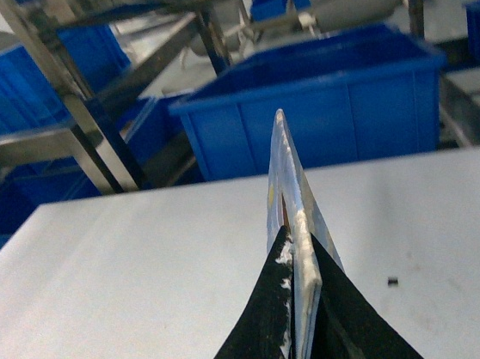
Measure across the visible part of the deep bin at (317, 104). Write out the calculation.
True size ≈ 43.5 cm
Endpoints: (183, 122), (437, 88)
Apparent size = sqrt((437 - 183)^2 + (122 - 88)^2) = 256 px
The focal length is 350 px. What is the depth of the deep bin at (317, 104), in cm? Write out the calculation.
Depth = focal length * true size / apparent size = 350 * 43.5 / 256 = 59.5 cm
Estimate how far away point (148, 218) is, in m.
0.588
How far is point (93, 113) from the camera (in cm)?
60.1
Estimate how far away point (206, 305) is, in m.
0.418
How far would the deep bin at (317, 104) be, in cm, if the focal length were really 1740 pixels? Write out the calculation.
Depth = focal length * true size / apparent size = 1740 * 43.5 / 256 = 295.7 cm
